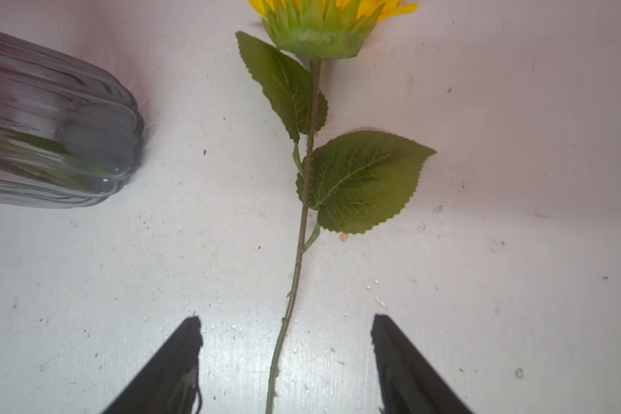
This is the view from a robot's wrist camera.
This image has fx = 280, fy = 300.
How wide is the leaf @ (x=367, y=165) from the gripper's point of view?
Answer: Just about 7 cm.
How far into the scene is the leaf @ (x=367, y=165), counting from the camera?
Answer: Roughly 18 cm.
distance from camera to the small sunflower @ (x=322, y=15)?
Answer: Roughly 15 cm from the viewpoint.
